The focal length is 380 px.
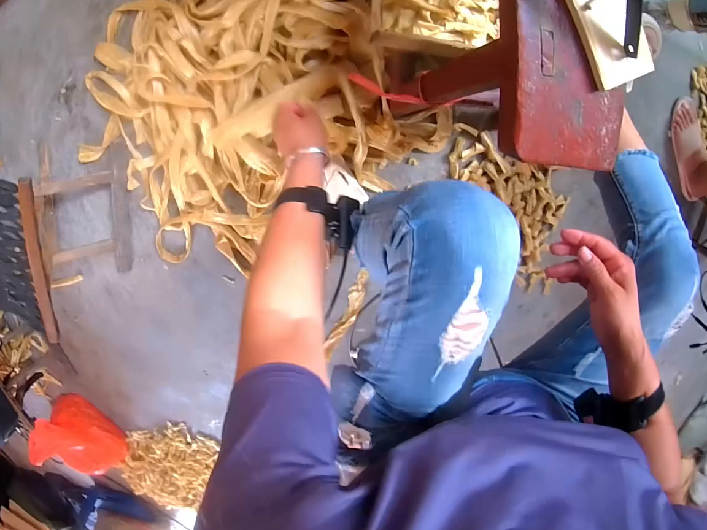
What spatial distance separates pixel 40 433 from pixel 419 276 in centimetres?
142.3

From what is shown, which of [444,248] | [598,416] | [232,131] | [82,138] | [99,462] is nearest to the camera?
[444,248]

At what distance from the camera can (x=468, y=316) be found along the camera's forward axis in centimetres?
29.1

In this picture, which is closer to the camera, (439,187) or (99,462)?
(439,187)

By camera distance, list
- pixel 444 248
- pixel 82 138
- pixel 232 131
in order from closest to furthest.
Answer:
pixel 444 248, pixel 232 131, pixel 82 138

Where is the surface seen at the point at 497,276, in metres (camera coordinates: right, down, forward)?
(0.113, 0.010, 0.278)

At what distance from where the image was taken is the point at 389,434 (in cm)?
36.4

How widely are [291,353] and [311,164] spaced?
8.94 inches

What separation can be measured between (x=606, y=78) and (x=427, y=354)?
0.279 metres

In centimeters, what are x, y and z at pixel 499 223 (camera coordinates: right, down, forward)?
(11.3, -3.0, 27.4)

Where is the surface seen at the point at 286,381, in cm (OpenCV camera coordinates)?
(-4.7, 8.5, 26.3)

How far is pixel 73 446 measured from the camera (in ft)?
3.086

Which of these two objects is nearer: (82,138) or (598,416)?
(598,416)

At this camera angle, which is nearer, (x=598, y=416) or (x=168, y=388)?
(x=598, y=416)

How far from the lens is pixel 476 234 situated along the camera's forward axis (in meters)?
0.269

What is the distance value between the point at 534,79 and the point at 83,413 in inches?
60.25

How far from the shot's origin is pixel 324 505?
6.76 inches

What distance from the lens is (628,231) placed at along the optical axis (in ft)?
1.406

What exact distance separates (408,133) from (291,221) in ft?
1.179

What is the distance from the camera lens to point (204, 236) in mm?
773

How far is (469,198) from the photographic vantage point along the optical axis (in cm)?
27.9

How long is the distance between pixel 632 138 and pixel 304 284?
0.602 m

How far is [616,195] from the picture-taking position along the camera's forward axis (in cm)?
45.5
